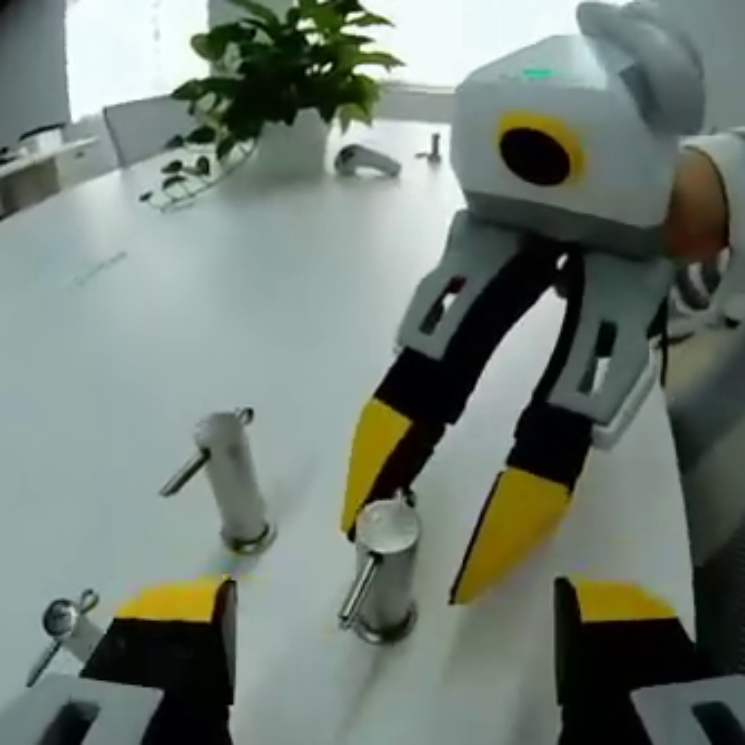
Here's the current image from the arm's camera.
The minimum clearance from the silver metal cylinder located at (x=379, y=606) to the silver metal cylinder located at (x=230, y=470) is 5.3 cm.
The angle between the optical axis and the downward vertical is 55 deg.
